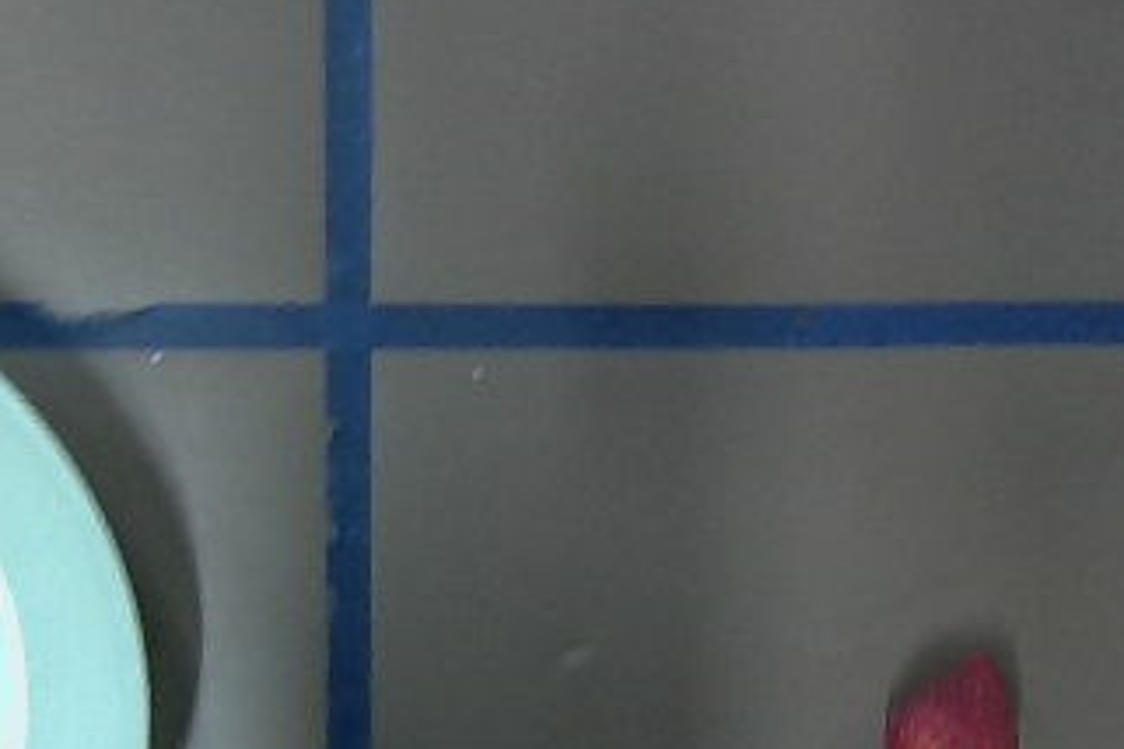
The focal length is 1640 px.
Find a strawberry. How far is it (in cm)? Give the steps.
Pixel: (950, 736)
Opposite edges: (887, 742), (1017, 742)
Apparent span = 1017 − 887 = 130 px
Actual span ≈ 2.8 cm
Depth = focal length × actual span ÷ apparent span = 1640 × 2.8 ÷ 130 = 35.3 cm
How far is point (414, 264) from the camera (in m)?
0.350
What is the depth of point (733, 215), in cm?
35.6
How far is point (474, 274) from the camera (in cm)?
35.2
